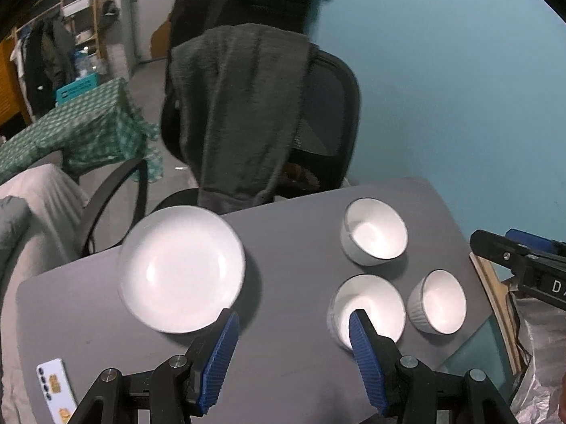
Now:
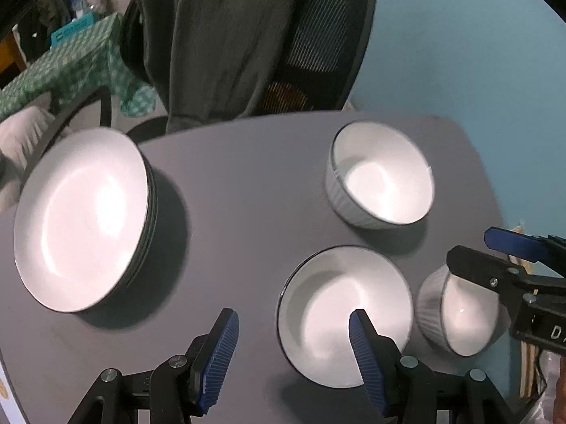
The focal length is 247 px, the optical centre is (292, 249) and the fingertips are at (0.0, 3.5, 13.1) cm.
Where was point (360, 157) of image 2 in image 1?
[361, 220]
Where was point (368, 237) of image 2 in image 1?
[371, 270]
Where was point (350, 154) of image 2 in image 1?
[355, 218]
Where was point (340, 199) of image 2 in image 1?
[352, 248]
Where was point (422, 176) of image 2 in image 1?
[399, 227]
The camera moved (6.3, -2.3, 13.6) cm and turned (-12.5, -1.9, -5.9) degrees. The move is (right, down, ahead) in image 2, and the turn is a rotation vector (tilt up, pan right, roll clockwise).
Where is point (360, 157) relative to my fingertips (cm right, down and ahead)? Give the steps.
In image 1: (361, 220)
Lens distortion: too large to triangulate
Estimated depth ~ 25.0 cm
Right of the camera ~ 7.4 cm
Down from the camera ~ -10.1 cm
Offset = (right, down, depth) - fingertips = (7.4, -10.1, 25.0) - (0.0, 3.5, 13.1) = (7.4, -13.6, 11.9) cm
Between the fingers? no
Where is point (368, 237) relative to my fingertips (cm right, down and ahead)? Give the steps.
In image 1: (371, 270)
Lens distortion: too large to triangulate
Estimated depth ~ 26.3 cm
Right of the camera ~ 8.3 cm
Down from the camera ~ -1.3 cm
Offset = (right, down, depth) - fingertips = (8.3, -1.3, 26.3) - (0.0, 3.5, 13.1) = (8.3, -4.8, 13.2) cm
Between the fingers? no
